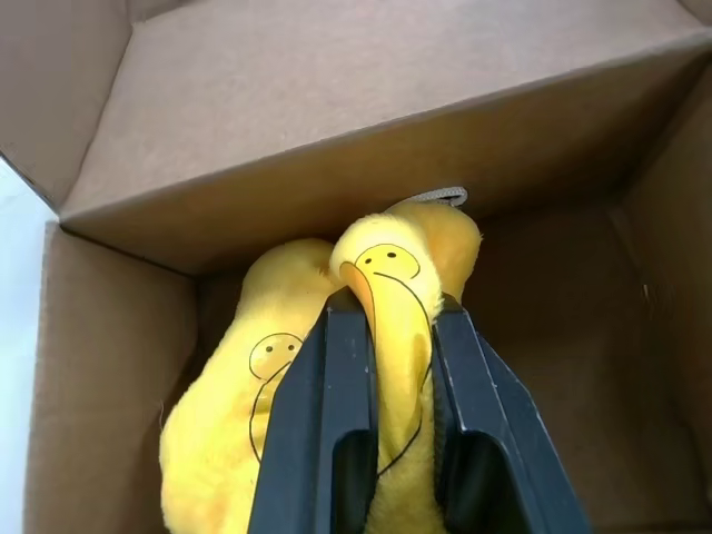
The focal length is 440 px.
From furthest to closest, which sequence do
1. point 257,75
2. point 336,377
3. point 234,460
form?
point 257,75, point 234,460, point 336,377

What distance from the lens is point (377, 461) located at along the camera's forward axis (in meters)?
0.065

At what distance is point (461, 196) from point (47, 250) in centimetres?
10.5

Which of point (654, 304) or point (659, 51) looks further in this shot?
point (654, 304)

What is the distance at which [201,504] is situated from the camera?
3.33 inches

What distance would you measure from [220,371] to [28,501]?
0.042m

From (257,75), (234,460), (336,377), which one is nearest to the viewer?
(336,377)

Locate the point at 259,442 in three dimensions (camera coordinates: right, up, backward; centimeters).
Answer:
(-1.9, -3.5, -8.8)

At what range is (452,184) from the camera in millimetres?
118

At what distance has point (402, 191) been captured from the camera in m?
0.119

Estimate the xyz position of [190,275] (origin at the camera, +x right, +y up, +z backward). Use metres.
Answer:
(-0.056, -0.002, -0.147)

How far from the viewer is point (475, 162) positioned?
4.36 inches

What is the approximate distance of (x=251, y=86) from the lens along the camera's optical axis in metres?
0.117

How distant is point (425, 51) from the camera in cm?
10.3

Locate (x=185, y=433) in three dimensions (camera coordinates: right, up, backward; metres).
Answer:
(-0.037, -0.035, -0.093)

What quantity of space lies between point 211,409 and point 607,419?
0.103m

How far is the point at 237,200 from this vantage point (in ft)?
0.362

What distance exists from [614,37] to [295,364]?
8.8 centimetres

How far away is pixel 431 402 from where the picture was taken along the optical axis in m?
0.068

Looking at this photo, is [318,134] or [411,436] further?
[318,134]

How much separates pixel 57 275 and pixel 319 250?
0.063 m

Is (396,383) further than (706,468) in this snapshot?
No

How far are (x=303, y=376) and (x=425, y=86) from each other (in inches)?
2.70
